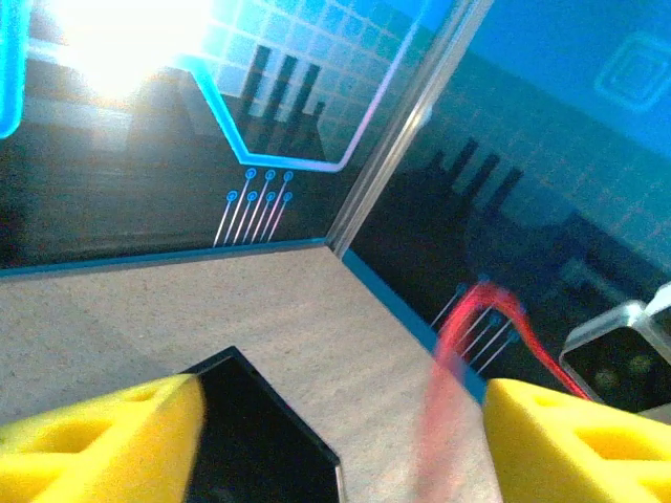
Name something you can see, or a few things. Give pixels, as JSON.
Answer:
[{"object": "blurred red strand", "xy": [446, 362]}]

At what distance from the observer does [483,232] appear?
0.66 metres

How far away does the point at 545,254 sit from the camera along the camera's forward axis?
0.60 meters

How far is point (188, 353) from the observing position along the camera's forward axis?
1.477 ft

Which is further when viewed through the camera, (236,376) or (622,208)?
(622,208)

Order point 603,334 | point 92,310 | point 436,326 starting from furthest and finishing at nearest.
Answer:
point 436,326, point 92,310, point 603,334

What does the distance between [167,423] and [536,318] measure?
64.4 centimetres

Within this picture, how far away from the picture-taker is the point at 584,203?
0.57 m

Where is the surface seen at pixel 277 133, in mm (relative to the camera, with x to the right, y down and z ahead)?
(-82, -165, 573)

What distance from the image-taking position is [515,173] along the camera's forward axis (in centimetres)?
62.1

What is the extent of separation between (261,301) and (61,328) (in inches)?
9.55

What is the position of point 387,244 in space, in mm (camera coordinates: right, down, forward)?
(100, -12, 785)

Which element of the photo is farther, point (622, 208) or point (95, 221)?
point (622, 208)

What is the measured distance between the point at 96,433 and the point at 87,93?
41.1 cm

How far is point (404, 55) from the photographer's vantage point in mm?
635

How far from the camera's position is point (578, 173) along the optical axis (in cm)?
56.7

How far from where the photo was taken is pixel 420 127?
71.4cm

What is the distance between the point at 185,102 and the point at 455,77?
1.438 ft
